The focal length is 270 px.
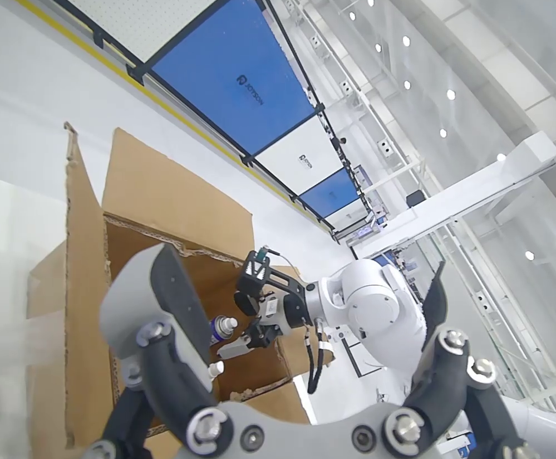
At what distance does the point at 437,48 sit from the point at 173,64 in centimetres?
547.1

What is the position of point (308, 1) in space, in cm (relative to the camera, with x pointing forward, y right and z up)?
(635.7, 68.6, 532.9)

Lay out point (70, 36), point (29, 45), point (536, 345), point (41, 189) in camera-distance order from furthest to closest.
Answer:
point (536, 345)
point (70, 36)
point (29, 45)
point (41, 189)

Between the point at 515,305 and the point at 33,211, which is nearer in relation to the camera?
the point at 33,211

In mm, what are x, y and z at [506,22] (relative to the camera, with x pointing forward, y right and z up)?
(3997, 3818, 3554)

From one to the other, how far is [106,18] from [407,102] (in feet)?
21.389

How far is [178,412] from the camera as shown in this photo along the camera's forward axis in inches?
2.51

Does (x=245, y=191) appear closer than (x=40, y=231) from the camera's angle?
No

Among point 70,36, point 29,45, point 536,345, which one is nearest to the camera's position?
point 29,45

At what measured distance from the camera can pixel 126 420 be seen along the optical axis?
2.93 inches

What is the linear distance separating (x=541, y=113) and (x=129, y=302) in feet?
19.882

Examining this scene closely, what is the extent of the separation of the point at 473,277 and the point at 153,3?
25.208 feet

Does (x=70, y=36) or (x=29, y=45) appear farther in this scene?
(x=70, y=36)

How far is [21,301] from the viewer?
1.124 feet

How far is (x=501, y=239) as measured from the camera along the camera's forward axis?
565.1 centimetres

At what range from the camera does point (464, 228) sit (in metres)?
6.249

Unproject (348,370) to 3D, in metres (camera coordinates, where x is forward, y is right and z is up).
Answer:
(2.710, 0.761, -1.537)

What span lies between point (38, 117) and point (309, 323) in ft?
5.065

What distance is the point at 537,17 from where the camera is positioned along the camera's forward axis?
3.487 meters

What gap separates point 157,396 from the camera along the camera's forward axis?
0.067 meters

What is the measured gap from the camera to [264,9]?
85.40 inches

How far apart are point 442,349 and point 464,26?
21.734 ft

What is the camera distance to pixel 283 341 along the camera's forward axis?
0.484 metres
